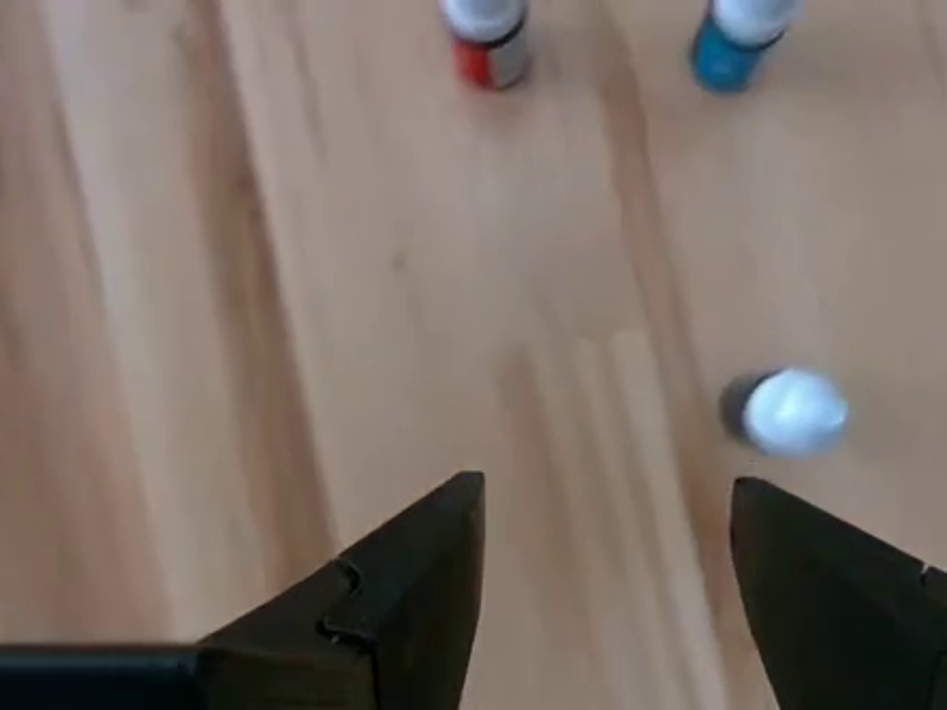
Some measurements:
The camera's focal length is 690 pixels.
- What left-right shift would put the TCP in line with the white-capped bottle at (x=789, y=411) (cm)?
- Right: 3.4 centimeters.
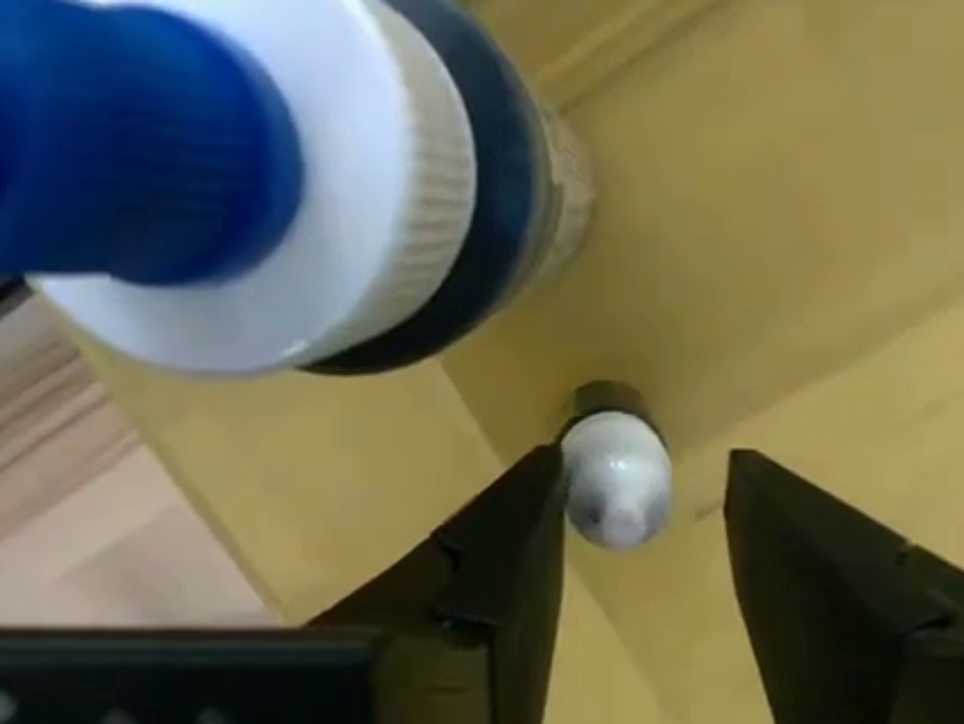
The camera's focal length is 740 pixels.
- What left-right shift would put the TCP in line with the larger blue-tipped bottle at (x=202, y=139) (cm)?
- Left: 2.8 centimeters.
